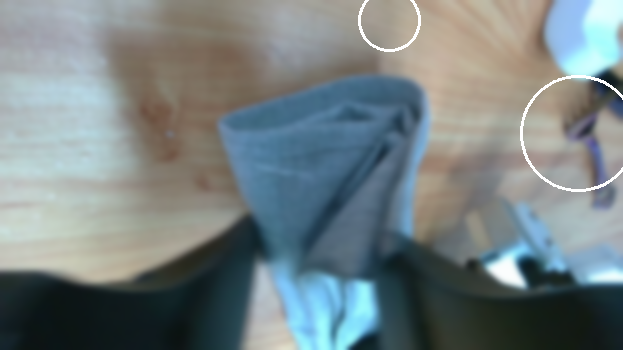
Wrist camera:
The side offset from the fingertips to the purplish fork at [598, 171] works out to 23.9 centimetres right.
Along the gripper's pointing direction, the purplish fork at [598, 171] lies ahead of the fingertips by 9.4 centimetres.
